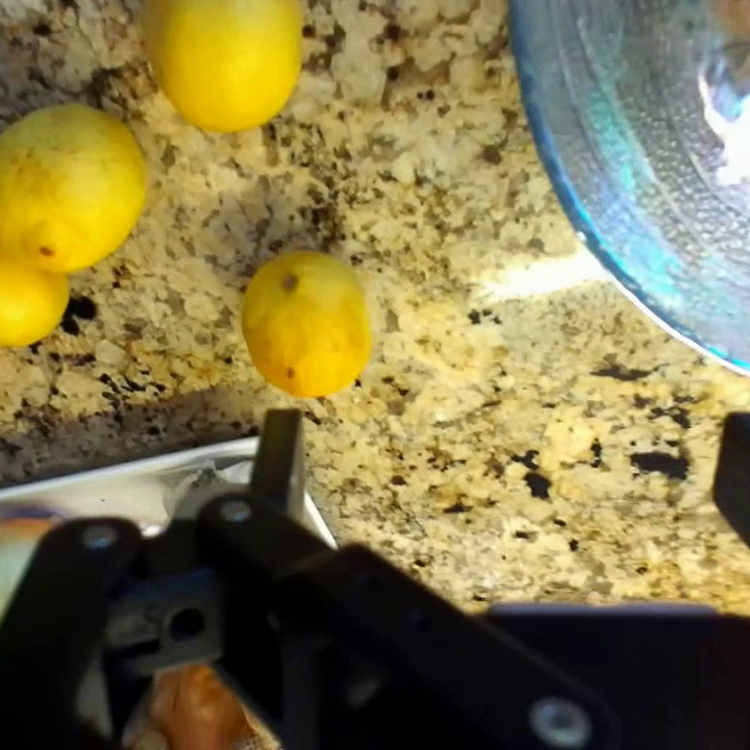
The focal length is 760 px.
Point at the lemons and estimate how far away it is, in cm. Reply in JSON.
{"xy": [307, 322], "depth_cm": 31.8}
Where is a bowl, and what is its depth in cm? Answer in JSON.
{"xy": [638, 207], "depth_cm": 24.1}
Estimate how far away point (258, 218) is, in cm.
35.1
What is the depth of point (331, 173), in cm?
33.2
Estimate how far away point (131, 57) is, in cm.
31.4
